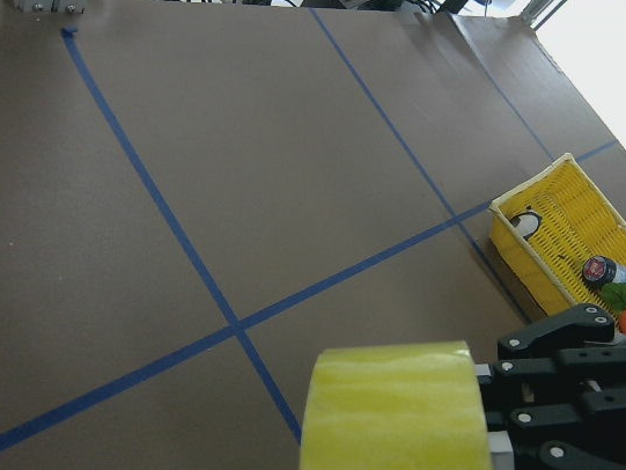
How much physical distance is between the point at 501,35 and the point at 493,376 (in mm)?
1207

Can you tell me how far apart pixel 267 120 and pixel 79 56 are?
209 mm

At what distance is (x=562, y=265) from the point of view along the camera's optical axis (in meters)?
0.831

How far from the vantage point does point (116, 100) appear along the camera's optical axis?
0.541 meters

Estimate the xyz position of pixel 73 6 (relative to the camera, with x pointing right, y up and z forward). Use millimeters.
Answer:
(-243, 233, 557)

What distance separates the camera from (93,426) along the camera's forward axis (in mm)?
380

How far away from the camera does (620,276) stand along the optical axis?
0.819 metres

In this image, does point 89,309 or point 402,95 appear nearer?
point 89,309

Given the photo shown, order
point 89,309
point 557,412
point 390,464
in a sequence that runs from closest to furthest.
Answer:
point 390,464 → point 557,412 → point 89,309

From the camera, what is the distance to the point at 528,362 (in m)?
0.217

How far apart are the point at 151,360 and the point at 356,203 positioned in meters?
0.322

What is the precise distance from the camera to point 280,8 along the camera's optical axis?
2.590 ft

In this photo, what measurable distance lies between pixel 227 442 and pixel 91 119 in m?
0.318

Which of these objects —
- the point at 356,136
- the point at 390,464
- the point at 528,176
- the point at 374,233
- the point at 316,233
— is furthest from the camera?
the point at 528,176

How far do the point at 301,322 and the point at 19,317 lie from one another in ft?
0.778

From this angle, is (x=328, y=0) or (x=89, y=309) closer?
(x=89, y=309)

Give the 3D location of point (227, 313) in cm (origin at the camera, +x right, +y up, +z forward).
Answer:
(-7.6, -7.0, 48.2)

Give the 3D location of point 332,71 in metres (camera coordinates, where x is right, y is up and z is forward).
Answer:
(0.029, 0.236, 0.776)

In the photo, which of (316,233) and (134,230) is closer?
(134,230)

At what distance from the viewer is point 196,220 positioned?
51.6cm

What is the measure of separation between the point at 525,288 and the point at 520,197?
13.5 centimetres

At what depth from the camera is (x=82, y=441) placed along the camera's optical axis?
1.222 ft

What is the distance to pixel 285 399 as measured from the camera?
1.536ft
